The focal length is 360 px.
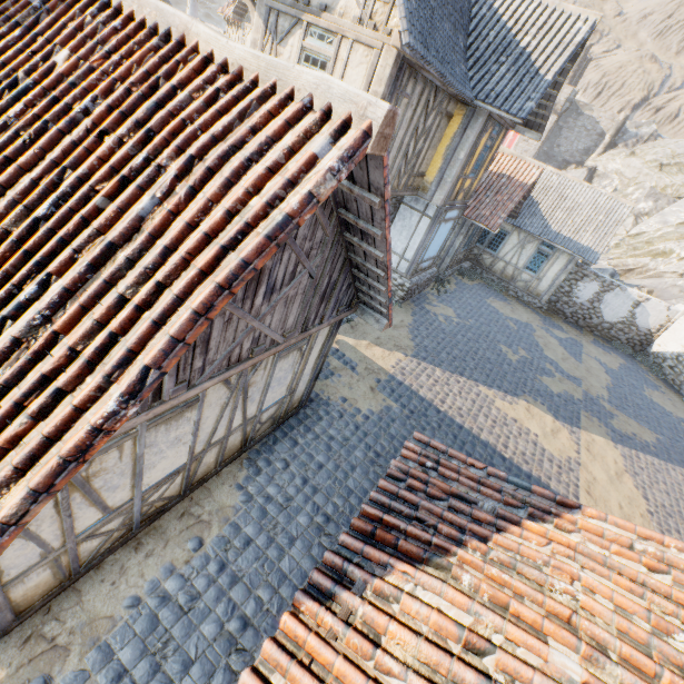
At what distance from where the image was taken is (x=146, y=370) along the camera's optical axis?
2.12m

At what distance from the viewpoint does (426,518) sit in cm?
328

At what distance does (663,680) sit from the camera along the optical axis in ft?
7.68

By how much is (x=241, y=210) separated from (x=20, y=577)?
4.43 meters

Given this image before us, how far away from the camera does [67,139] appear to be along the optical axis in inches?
115

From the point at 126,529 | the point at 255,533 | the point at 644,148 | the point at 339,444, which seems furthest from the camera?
the point at 644,148

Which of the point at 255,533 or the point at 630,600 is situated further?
the point at 255,533

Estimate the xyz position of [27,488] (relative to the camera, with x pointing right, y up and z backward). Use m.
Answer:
(-1.75, -0.81, -1.98)

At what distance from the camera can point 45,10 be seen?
11.4ft

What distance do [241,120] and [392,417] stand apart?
763 centimetres

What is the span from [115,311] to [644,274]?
35716 mm

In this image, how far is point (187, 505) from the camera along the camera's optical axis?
5.79m

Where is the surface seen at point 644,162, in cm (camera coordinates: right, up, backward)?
(3335, 1975, -3920)

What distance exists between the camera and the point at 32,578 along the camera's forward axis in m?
3.91

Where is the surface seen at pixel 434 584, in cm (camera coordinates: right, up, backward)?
(71, -186, -276)

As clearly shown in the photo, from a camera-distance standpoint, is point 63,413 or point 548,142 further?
point 548,142

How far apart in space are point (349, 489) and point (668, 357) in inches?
821

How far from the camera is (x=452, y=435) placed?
30.8ft

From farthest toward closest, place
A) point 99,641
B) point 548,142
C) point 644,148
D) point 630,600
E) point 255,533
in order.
point 548,142 → point 644,148 → point 255,533 → point 99,641 → point 630,600

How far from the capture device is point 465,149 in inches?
440

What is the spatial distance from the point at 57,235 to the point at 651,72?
10355cm

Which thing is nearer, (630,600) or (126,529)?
(630,600)

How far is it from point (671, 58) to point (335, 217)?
117 m
